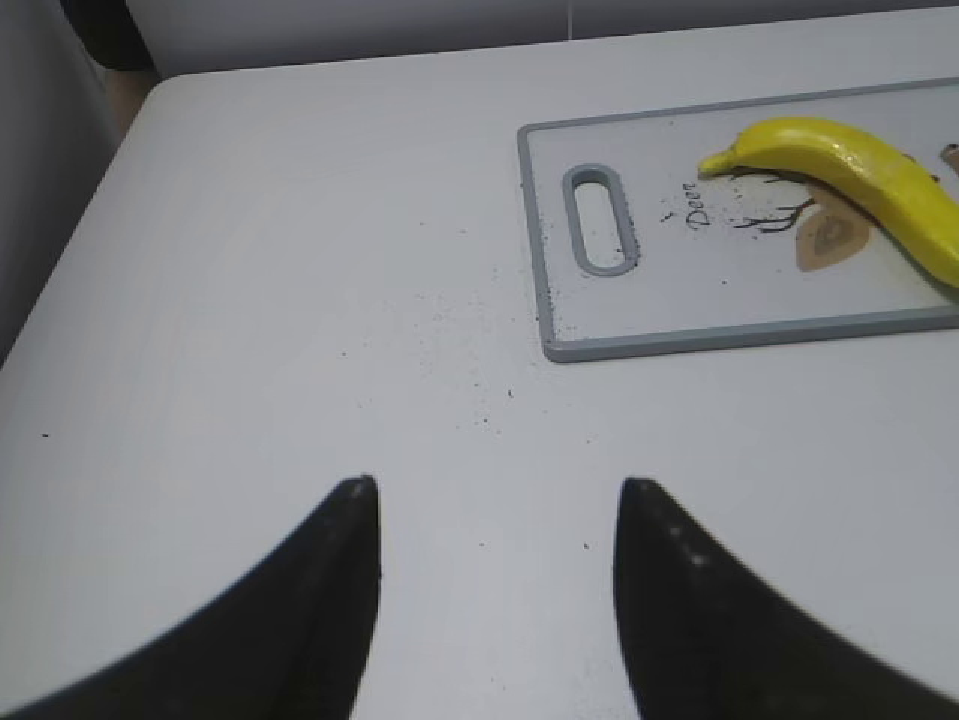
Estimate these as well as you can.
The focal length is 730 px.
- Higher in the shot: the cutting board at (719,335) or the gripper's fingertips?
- The cutting board at (719,335)
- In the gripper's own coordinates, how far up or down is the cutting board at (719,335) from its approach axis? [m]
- Down 0.072m
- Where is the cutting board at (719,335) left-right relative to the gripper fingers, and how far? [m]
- Right 0.129m
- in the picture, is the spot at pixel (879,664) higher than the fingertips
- No
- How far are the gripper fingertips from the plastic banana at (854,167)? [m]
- 0.427m
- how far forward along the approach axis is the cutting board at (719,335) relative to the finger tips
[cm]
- 29.0cm
